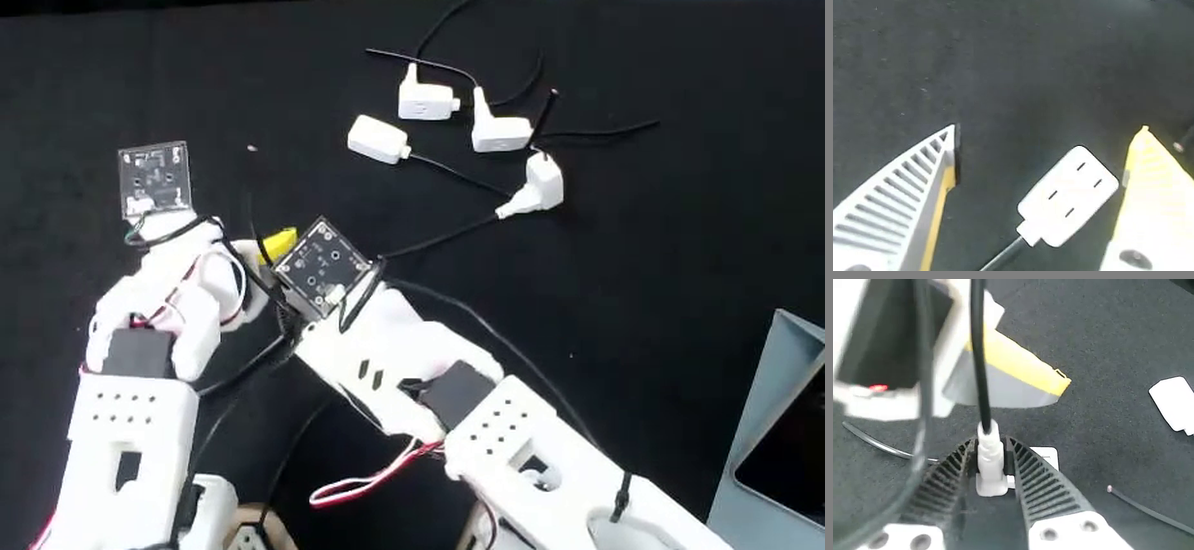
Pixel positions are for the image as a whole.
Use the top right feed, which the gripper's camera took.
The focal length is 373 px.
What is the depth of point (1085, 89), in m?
0.259
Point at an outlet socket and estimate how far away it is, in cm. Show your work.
Pixel: (1070, 195)
Edges: (1024, 239), (1101, 163)
Size in pixels = √((1101 - 1024)² + (239 - 163)²) = 108 px
True size ≈ 6.7 cm
Depth = focal length · true size / size in pixels = 373 · 6.7 / 108 = 23.1 cm
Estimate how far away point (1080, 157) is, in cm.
23.8
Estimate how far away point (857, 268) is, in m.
0.074
